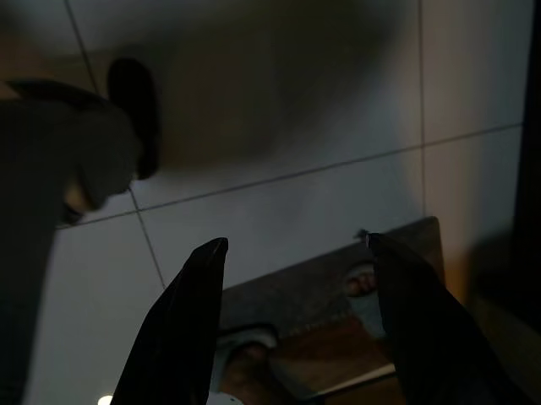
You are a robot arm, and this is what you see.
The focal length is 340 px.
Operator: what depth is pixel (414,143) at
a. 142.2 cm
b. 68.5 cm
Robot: b.
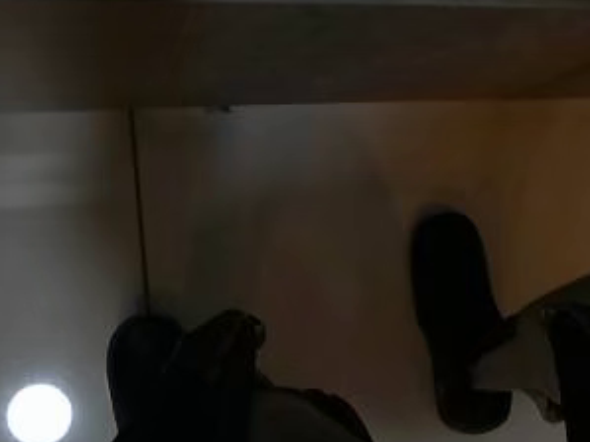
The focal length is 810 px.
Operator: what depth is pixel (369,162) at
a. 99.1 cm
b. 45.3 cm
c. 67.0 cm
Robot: c.
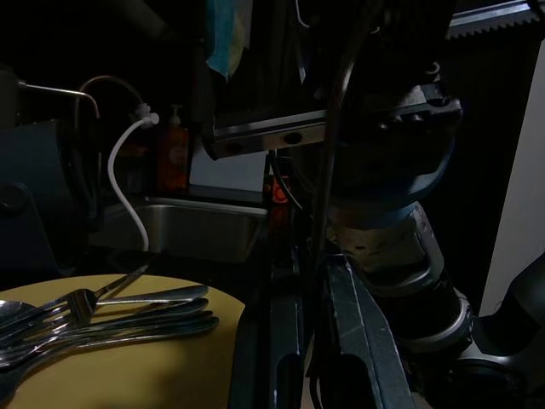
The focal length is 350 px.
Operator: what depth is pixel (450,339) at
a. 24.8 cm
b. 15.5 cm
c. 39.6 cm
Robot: a.
